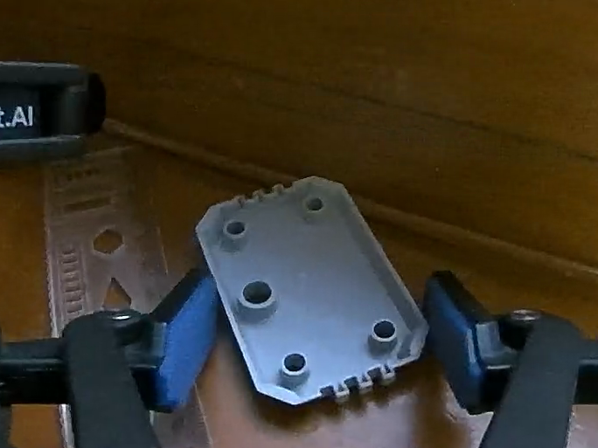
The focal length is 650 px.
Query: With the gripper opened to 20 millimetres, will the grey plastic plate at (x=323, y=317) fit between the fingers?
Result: No.
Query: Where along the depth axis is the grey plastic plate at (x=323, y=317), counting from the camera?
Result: That's 5.6 inches.
